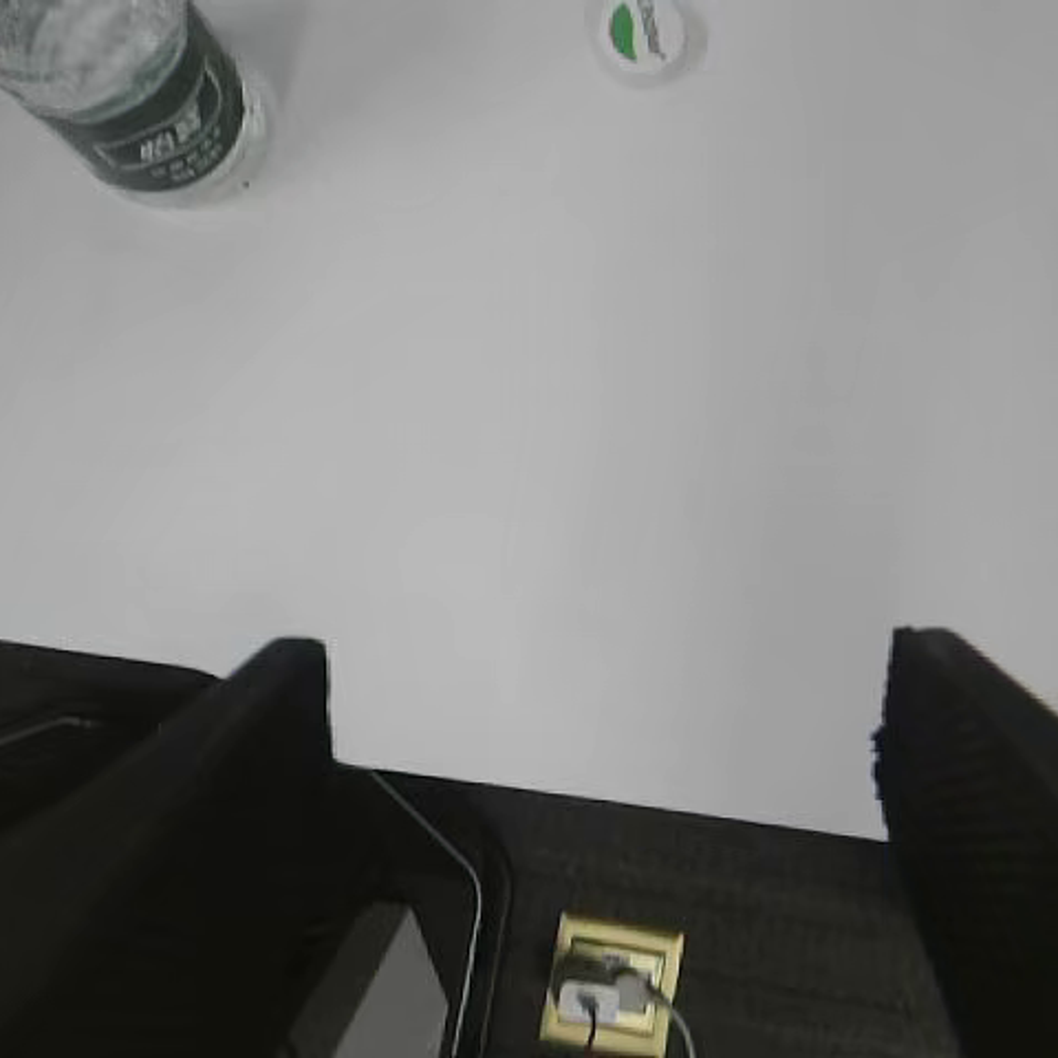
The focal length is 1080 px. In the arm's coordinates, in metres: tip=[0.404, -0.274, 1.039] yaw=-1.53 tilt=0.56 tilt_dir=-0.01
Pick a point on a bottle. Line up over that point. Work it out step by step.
Bottle: at (131, 78)
Going straight down, the gripper lands at: (576, 657)
Error right in the picture ≈ -0.124 m
Error up in the picture ≈ 0.160 m
Picture right, in the arm's axes = (cos(yaw), sin(yaw)) = (cos(-1.53), sin(-1.53)) = (0.041, -0.999)
Picture up, in the arm's axes = (-sin(yaw), cos(yaw)) = (0.999, 0.041)
Move = error right × picture right + error up × picture up = -0.124 × (0.041, -0.999) + 0.160 × (0.999, 0.041) = (0.155, 0.130) m
New position = tip + move = (0.404, -0.274) + (0.155, 0.130) = (0.559, -0.144) m
Length of the move = √(0.155² + 0.130²) = 0.202 m
Already lined up (within 0.02 m)? 0.202 ≥ 0.02, so no
